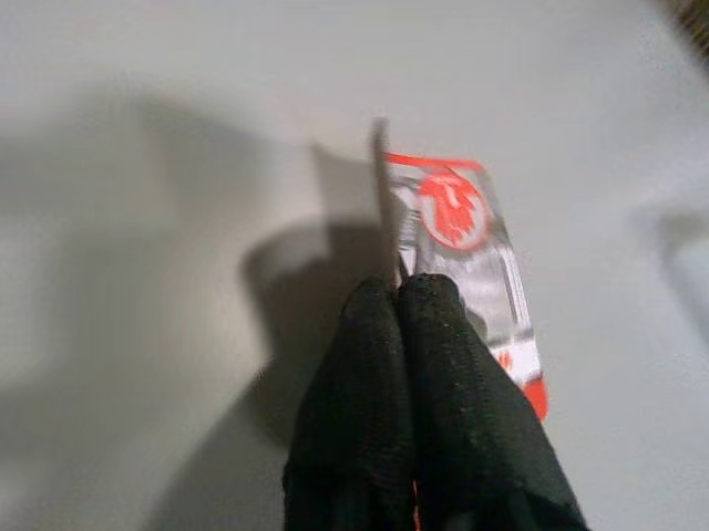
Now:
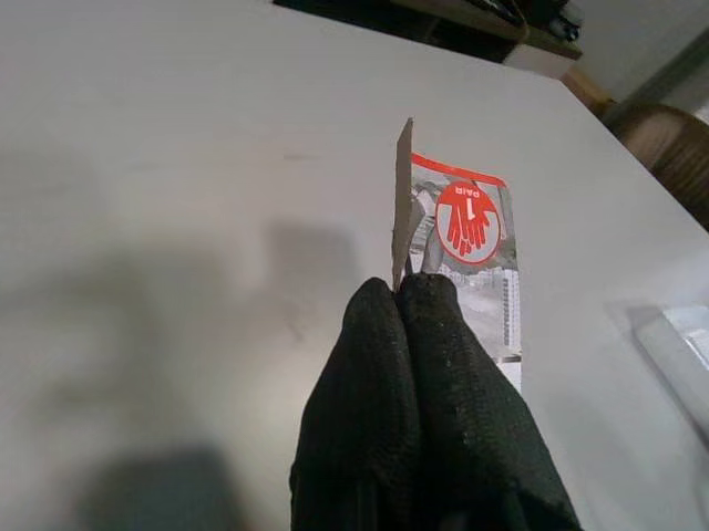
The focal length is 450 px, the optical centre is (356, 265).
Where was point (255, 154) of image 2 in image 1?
out of view
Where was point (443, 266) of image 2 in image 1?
moved
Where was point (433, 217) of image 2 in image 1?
moved
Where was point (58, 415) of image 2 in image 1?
out of view
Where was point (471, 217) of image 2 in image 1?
moved
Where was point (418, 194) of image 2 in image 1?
moved
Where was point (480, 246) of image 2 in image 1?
moved
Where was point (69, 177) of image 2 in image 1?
out of view
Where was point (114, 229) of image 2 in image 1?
out of view
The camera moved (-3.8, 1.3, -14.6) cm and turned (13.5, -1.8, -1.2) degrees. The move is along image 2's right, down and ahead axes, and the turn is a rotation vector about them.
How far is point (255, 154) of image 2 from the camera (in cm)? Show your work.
Same point in image 1: out of view, so can't triangulate
Estimated depth ~ 29.2 cm
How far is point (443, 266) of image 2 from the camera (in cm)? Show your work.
Same point in image 1: it moved, so can't triangulate
Estimated depth ~ 13.2 cm
